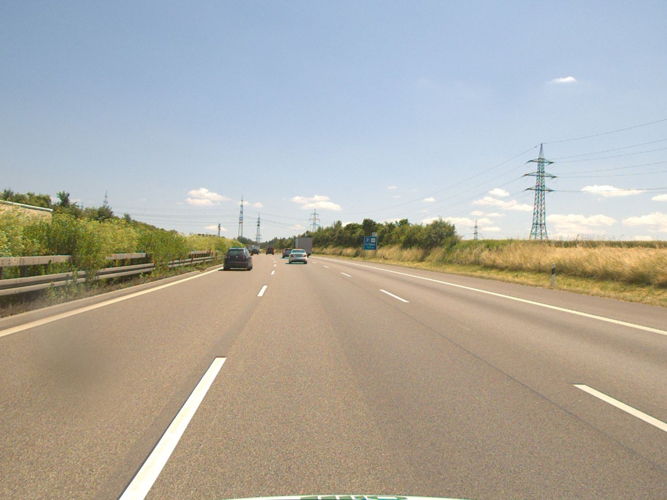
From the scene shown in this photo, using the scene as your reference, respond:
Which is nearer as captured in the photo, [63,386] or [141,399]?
[141,399]

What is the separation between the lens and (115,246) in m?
22.9

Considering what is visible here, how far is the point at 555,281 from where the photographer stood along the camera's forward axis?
30.0 m

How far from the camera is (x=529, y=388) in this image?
7.50 meters

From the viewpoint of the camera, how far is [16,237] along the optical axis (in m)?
15.1

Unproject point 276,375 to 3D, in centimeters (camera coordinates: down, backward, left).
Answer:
(142, -799, 68)

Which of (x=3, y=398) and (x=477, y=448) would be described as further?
(x=3, y=398)

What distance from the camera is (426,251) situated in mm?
72302

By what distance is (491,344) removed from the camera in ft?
35.7

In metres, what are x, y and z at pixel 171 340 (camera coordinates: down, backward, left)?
(1.40, -10.93, 2.65)

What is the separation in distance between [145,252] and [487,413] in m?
23.2

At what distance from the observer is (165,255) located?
29.8m

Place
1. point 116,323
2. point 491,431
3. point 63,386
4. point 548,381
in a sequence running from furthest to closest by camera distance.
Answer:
point 116,323, point 548,381, point 63,386, point 491,431

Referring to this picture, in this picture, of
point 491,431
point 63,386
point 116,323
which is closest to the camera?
point 491,431

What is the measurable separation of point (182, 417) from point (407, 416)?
2.03 m

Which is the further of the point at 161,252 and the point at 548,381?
the point at 161,252

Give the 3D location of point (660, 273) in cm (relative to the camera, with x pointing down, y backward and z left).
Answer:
(87, -2678, -1285)

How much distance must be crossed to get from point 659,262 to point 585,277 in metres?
5.16

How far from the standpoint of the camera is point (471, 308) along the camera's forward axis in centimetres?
1766

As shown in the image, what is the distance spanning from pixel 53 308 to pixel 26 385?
26.4ft

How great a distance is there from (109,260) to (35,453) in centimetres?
1612

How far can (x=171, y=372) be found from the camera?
8.10 m

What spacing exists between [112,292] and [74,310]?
167 inches
